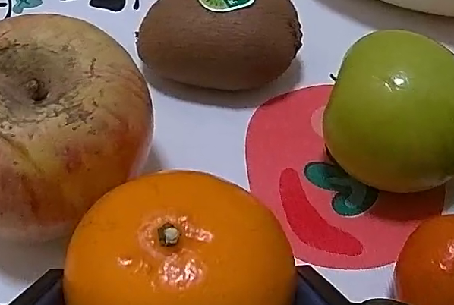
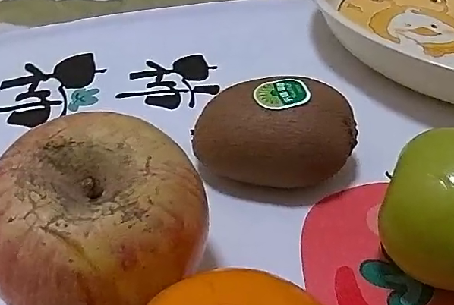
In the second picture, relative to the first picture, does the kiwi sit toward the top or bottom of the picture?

Bottom

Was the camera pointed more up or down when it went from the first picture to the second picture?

Up

